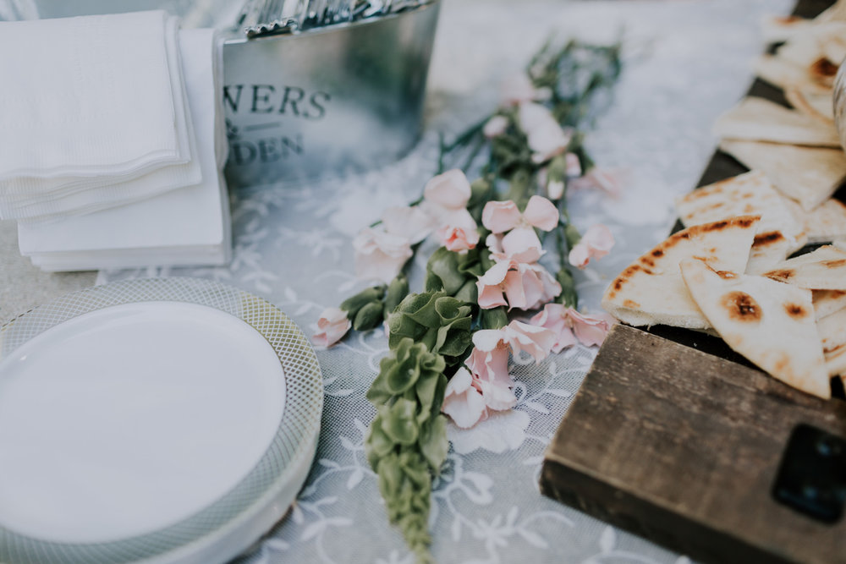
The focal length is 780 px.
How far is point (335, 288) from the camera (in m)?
0.54
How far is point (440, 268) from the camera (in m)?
0.49
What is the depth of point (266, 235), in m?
0.59
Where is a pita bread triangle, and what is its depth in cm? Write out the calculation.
Location: (663, 275)
Edges: (614, 315), (758, 219)
Span in pixels = sqrt((758 - 614)**2 + (315 - 219)**2) = 173 px
True span ~ 10.5 cm
Distance = focal length * true span / span in pixels = 780 * 10.5 / 173 = 47.3 cm
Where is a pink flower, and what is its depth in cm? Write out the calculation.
Location: (573, 325)
Edges: (530, 320), (607, 331)
Span in pixels = sqrt((607 - 530)**2 + (331 - 320)**2) = 78 px
True span ~ 4.9 cm
Distance = focal length * true span / span in pixels = 780 * 4.9 / 78 = 49.0 cm
